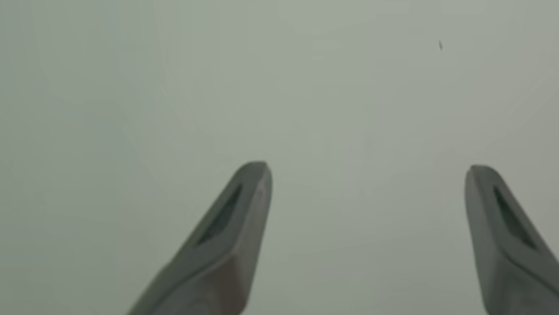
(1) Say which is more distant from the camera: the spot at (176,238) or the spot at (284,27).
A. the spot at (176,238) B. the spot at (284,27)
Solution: A. the spot at (176,238)
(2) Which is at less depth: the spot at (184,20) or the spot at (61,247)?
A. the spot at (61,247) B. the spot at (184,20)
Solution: B. the spot at (184,20)
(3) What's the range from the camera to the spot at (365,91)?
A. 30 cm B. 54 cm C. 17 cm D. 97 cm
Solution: B. 54 cm
